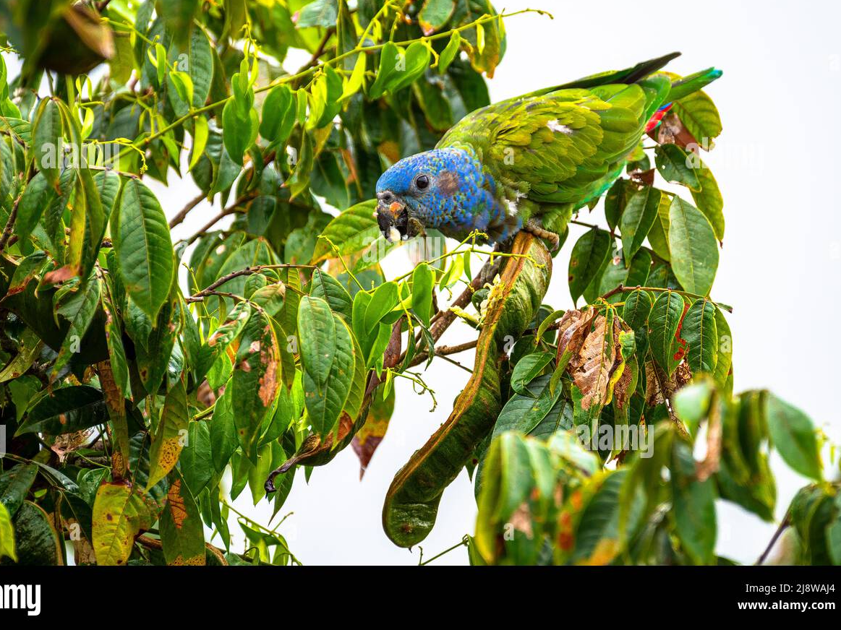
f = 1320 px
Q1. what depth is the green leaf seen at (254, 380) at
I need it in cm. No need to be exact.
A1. Maybe 74 centimetres.

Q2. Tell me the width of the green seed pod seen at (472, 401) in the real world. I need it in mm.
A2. It's about 27 millimetres across.

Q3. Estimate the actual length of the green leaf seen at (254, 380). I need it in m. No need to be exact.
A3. It's about 0.08 metres long.

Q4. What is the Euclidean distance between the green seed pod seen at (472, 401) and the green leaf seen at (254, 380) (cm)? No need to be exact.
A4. Somewhere around 17 centimetres.

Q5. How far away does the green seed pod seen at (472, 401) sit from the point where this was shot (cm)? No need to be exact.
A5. Its depth is about 84 centimetres.

